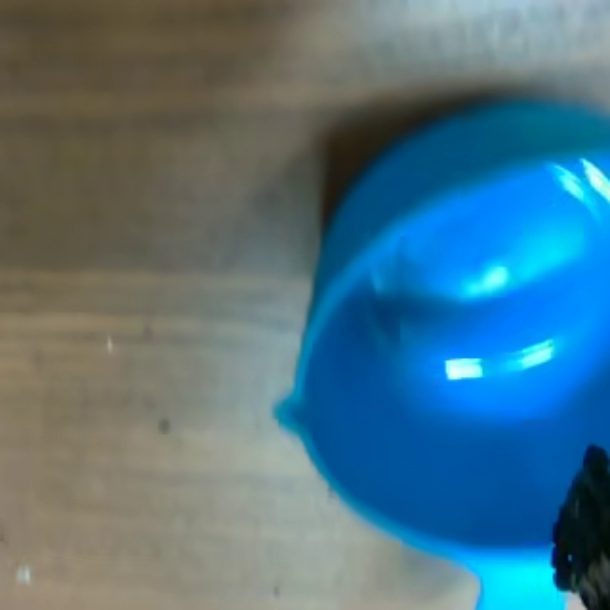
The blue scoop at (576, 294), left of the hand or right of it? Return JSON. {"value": "right"}
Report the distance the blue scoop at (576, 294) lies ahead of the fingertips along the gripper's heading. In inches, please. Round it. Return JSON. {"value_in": 2}
